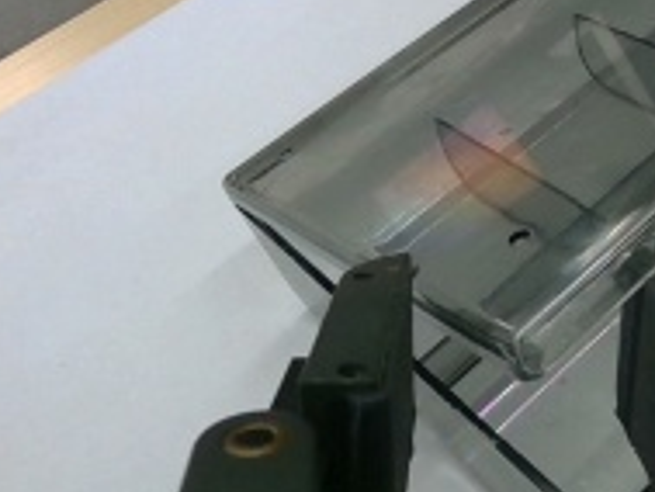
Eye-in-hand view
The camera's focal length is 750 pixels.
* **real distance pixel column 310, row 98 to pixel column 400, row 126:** 8.7 centimeters
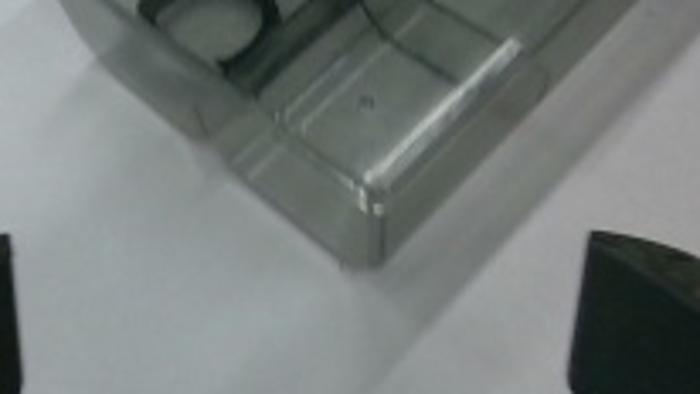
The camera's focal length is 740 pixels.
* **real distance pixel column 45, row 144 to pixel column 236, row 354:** 9.0 centimeters
